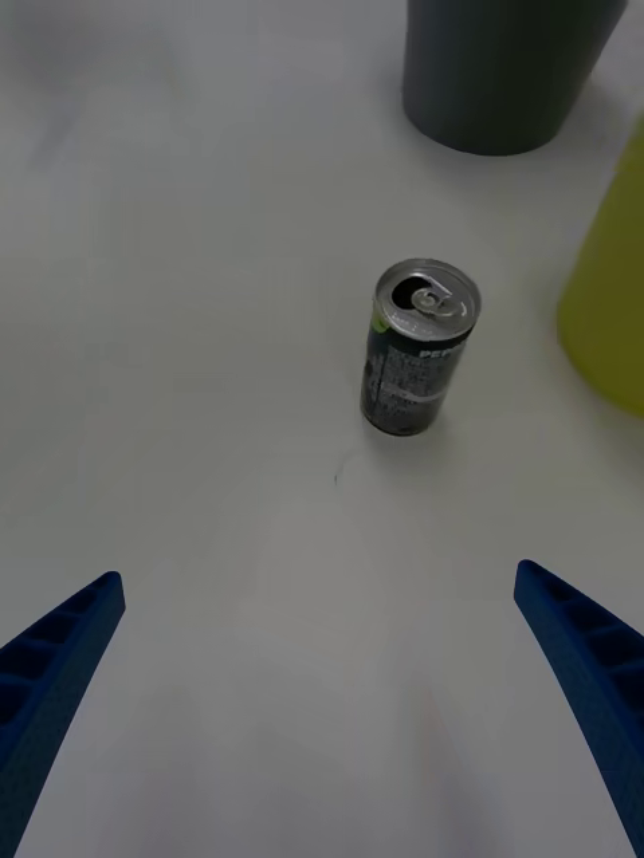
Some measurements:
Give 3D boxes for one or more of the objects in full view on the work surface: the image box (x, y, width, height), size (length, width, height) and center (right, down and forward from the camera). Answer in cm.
black soda can: [361, 259, 121, 177]; [5.0, 4.9, 9.8]; [4.8, -4.0, 30.0] cm

